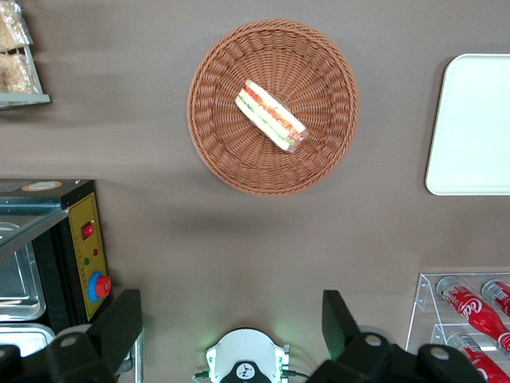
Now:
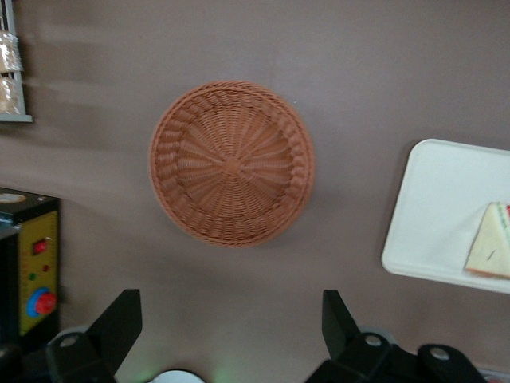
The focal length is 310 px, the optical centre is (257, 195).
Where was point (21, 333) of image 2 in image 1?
[88, 317]
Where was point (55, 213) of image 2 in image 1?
[93, 195]
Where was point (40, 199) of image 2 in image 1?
[76, 182]
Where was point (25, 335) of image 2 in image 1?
[90, 319]
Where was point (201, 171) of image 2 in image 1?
[239, 125]
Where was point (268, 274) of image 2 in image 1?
[317, 218]
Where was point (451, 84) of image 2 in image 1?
out of view
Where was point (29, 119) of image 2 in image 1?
[47, 98]
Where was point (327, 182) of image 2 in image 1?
[366, 116]
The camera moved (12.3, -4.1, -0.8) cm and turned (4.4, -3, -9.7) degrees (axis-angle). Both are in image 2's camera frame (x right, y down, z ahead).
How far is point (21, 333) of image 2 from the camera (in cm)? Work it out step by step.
In image 1: (88, 317)
Lens distortion: small
Without the rotation = (88, 317) rotated by (-4.4, 3, 9.7) degrees = (84, 312)
Parallax in x = 84 - 21 = 63 px
Pixels from centre = 84 - 257 = -173 px
Depth = (focal length × move right - pixels from centre × move ahead) / parallax = (310 × 12.3 - (-173) × (-0.8)) / 63 = (3813 - 138.4) / 63 = 3674.6 / 63 = 58.3 cm
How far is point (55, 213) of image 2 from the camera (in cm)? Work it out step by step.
In image 1: (93, 195)
Lens distortion: small
Without the rotation = (93, 195) rotated by (-4.4, 3, 9.7) degrees = (114, 193)
Parallax in x = 114 - 55 = 59 px
Pixels from centre = 114 - 257 = -143 px
Depth = (focal length × move right - pixels from centre × move ahead) / parallax = (310 × 12.3 - (-143) × (-0.8)) / 59 = (3813 - 114.4) / 59 = 3698.6 / 59 = 62.7 cm
